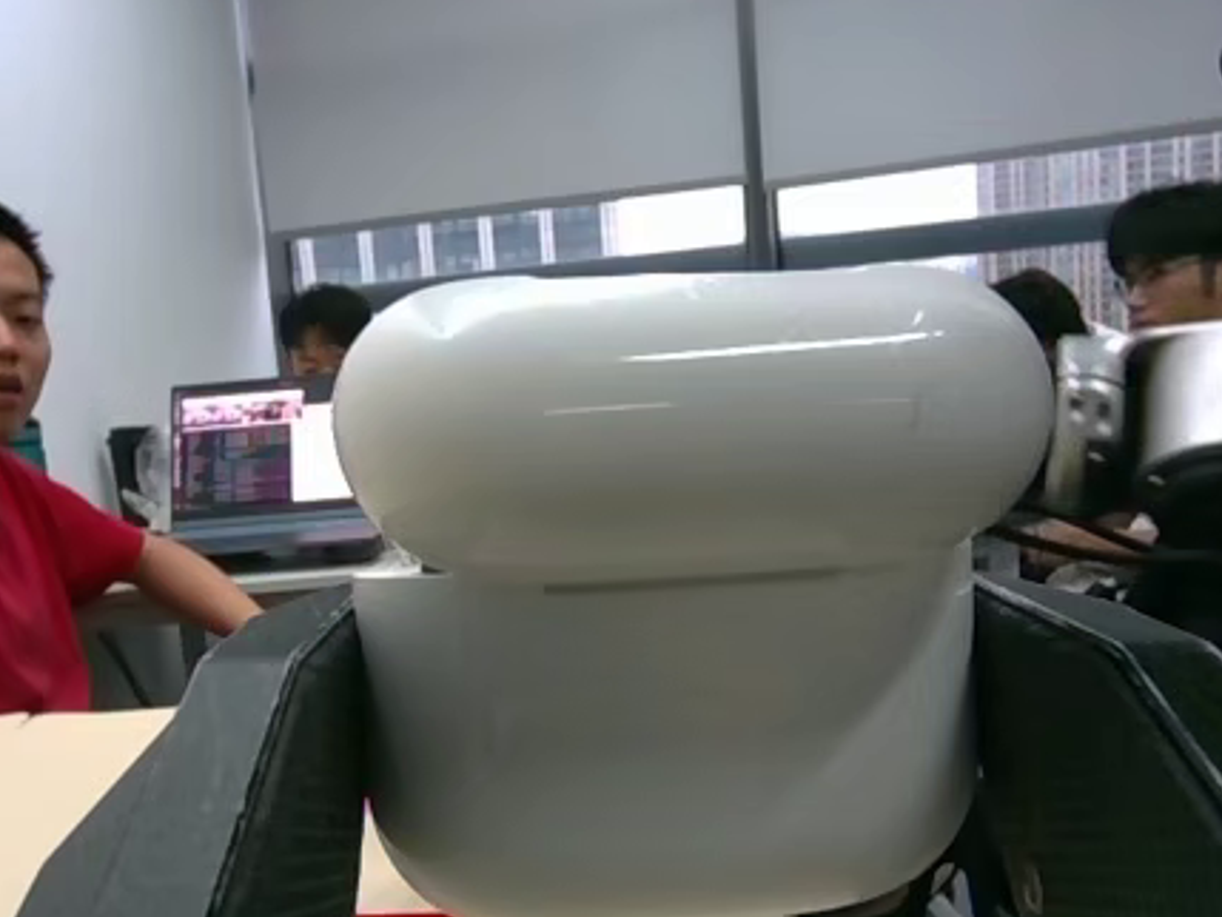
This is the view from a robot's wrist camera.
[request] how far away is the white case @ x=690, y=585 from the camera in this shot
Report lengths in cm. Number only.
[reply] 9
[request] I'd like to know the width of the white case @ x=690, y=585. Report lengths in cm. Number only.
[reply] 5
